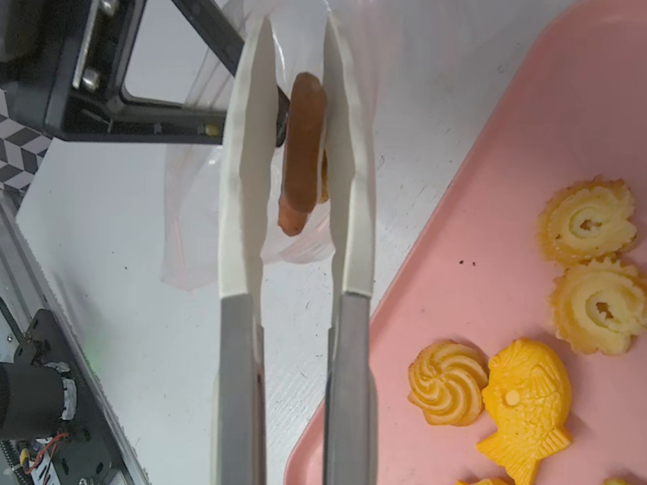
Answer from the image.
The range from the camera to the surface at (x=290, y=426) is 27.8 centimeters.
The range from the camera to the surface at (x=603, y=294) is 22.8 centimeters.
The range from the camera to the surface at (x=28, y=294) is 46.9 centimeters.
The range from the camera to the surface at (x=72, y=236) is 44.7 centimeters.
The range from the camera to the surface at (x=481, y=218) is 26.4 centimeters.
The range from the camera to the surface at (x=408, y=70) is 31.3 centimeters.
